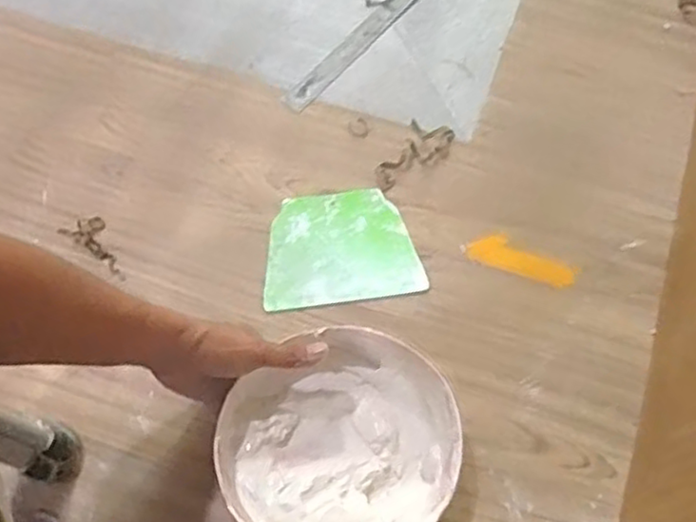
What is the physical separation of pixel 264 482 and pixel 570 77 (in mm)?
581

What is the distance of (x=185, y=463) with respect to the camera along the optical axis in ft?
2.121

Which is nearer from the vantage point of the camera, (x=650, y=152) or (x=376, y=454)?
(x=376, y=454)

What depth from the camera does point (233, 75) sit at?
84.2 cm

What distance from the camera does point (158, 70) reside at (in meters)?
0.848

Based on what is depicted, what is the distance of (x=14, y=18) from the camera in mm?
886

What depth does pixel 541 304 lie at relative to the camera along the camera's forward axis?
0.719m

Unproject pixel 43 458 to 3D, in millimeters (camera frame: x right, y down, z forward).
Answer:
(-271, 176, 617)

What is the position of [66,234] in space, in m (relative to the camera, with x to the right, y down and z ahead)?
(-0.299, -0.028, 0.746)

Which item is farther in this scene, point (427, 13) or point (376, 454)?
point (427, 13)

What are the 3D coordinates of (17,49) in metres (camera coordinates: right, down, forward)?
(-0.402, -0.256, 0.862)

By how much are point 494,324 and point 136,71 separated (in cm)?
51.2

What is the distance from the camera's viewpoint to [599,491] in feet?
2.096

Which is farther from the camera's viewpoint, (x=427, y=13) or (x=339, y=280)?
(x=427, y=13)

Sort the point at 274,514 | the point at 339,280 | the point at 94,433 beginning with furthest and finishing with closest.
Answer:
the point at 339,280 > the point at 94,433 > the point at 274,514

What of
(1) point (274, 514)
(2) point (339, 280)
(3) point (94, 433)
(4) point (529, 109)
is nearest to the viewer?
(1) point (274, 514)

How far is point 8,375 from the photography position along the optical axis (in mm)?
677

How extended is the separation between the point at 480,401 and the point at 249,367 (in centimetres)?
23.3

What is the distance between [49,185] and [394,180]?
379mm

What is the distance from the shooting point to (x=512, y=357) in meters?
0.695

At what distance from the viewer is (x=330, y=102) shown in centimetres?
83.1

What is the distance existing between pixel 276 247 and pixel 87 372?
23.1 centimetres

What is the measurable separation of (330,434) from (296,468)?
44 millimetres
